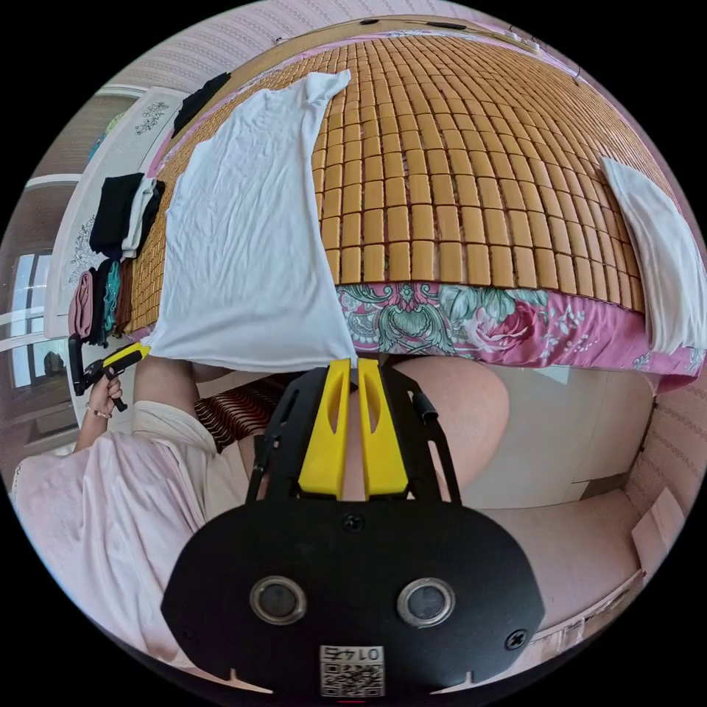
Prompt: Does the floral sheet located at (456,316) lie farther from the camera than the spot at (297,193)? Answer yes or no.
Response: no

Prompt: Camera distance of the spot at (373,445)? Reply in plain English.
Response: The camera is 7.0 centimeters from the spot at (373,445).

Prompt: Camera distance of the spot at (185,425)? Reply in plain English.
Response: Maybe 32.4 centimeters.

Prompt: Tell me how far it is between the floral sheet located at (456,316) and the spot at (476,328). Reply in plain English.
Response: They're about 2.4 centimeters apart.

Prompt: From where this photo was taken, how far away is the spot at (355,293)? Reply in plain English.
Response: 21.1 centimeters from the camera.

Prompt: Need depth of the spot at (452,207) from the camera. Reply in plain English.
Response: I'd say 15.7 centimeters.

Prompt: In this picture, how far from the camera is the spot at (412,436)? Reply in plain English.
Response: Estimated at 7.2 centimeters.

